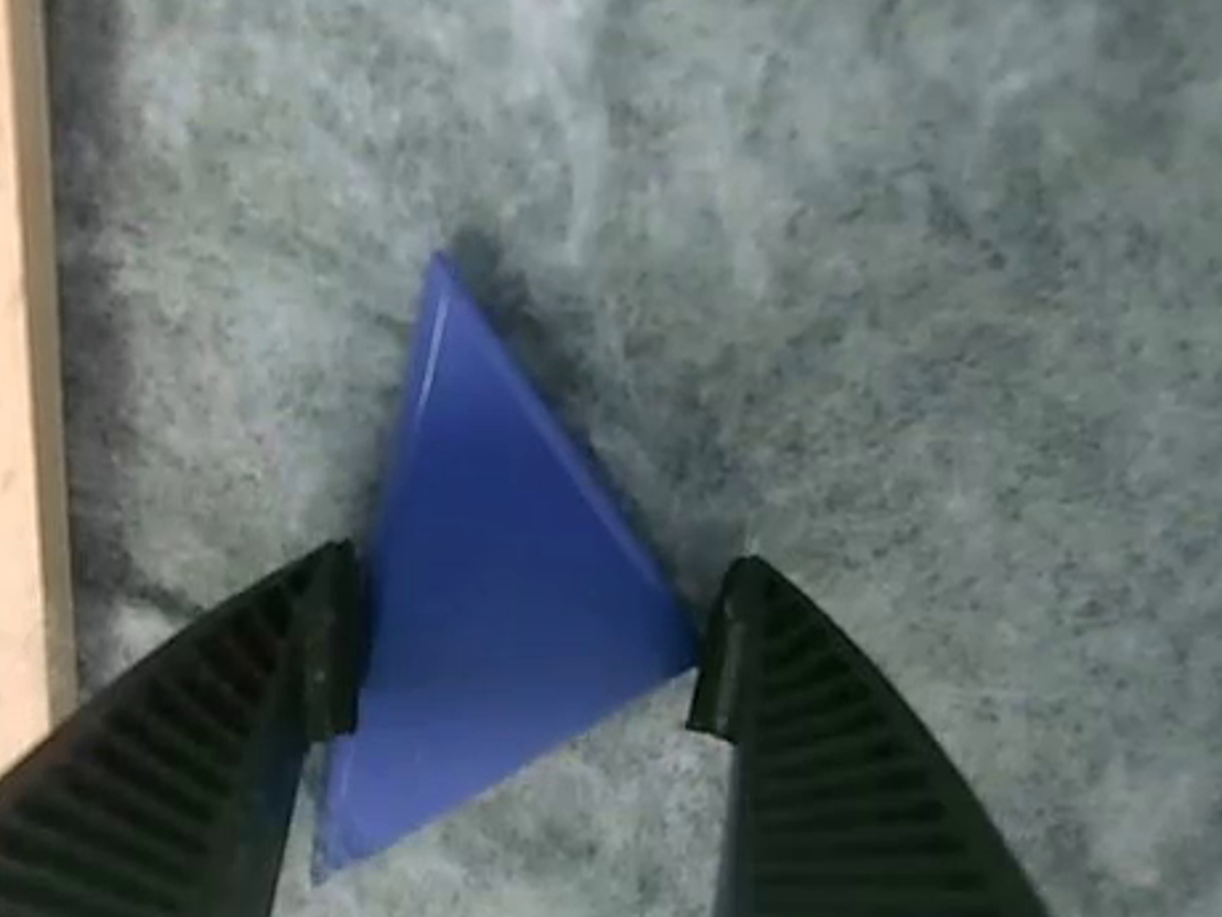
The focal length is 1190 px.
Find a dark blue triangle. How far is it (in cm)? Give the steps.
Pixel: (527, 615)
Edge pixels: (370, 565), (688, 626)
Size in the image = √((688 − 370)² + (626 − 565)²) = 324 px
Physical size ≈ 3.1 cm
Depth = focal length × physical size / size in the image = 1190 × 3.1 / 324 = 11.4 cm
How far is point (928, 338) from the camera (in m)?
0.11
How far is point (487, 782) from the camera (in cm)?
12.1
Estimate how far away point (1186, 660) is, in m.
0.12
